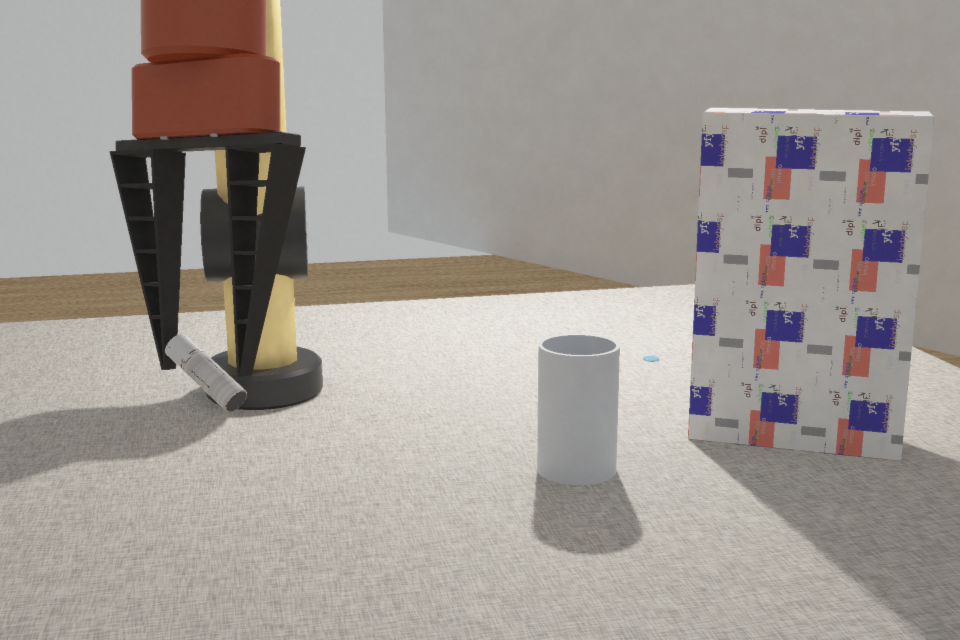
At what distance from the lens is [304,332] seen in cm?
138.3

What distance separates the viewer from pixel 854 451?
0.98 m

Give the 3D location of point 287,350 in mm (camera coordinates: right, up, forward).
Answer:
(-193, -31, 1125)

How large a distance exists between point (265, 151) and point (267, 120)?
0.02 m

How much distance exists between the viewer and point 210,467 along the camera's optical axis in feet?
3.15

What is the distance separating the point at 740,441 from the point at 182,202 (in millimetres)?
589

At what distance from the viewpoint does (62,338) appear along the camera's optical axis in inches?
53.54

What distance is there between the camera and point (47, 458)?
98.0 centimetres

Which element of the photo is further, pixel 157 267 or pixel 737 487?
pixel 737 487

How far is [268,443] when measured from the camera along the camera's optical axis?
1.01m

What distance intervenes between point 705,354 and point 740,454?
0.09 metres

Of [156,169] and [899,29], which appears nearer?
[156,169]

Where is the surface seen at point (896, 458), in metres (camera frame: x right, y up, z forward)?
(0.358, -0.119, 0.967)

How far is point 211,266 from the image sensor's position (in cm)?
107.9

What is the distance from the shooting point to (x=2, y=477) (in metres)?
0.94

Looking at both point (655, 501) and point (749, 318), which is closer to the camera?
point (655, 501)

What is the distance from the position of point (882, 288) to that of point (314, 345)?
26.00 inches
